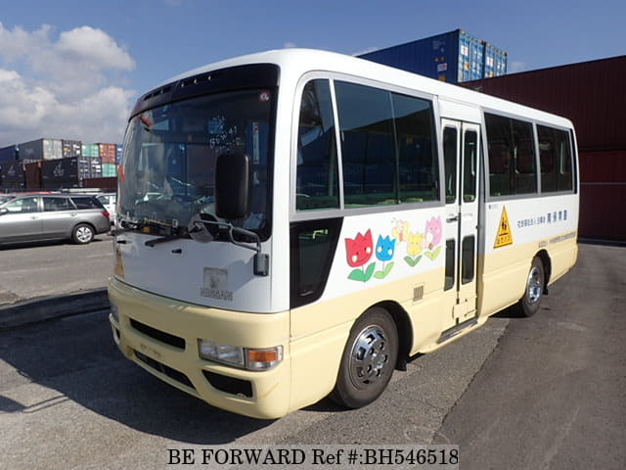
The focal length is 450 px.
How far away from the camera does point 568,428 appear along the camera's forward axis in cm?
339

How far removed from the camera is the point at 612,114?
15.8 metres

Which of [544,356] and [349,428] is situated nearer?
[349,428]

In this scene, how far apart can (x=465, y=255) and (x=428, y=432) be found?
204 cm

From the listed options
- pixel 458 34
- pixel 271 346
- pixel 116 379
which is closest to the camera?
pixel 271 346

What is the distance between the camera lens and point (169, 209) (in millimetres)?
3303

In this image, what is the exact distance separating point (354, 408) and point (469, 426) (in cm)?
88

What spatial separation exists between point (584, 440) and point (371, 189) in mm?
2396

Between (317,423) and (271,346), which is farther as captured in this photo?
(317,423)

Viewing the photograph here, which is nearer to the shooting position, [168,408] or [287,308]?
[287,308]

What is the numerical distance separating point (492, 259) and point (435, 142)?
1.76 m

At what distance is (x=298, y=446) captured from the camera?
3133 millimetres

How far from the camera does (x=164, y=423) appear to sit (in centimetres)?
342

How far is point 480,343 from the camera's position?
5273 millimetres

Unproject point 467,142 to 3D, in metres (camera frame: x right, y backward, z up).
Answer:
(1.63, -4.71, 0.98)

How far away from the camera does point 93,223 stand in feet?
47.5

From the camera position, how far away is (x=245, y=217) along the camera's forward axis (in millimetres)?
2871

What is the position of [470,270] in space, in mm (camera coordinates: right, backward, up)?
(1719, -4848, -388)

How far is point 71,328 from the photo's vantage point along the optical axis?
562cm

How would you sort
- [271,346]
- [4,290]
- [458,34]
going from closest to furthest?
[271,346] < [4,290] < [458,34]

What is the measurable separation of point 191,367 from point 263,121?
174cm

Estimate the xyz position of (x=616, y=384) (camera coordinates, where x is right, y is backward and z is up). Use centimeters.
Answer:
(283, -416, -139)

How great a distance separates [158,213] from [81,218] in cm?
1251
